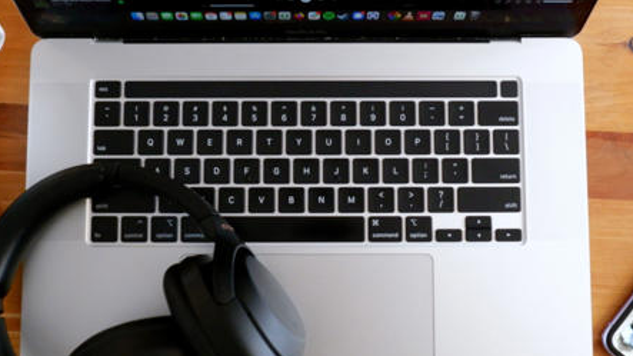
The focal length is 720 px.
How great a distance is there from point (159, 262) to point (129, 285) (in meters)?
0.03

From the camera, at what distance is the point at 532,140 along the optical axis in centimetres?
64

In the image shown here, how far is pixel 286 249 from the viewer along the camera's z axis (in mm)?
620

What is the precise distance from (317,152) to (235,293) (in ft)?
0.57

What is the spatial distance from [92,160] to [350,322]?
266mm

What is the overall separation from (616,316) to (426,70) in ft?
0.91

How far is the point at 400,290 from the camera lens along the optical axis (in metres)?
0.62

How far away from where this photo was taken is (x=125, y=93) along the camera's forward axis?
635 millimetres

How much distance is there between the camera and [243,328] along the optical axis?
496mm

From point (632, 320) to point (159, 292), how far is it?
0.42m

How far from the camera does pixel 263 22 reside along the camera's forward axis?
2.04ft

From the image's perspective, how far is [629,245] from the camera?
2.15 feet

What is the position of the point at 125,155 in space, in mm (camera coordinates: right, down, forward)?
(-168, -20, 629)

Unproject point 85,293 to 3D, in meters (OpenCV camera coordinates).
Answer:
(-0.20, 0.10, 0.61)

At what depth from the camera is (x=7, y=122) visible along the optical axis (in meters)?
0.66

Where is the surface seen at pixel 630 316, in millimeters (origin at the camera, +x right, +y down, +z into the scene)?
(279, 123, 638)

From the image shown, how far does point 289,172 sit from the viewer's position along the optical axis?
624 millimetres

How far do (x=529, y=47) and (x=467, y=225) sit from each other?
0.17 meters
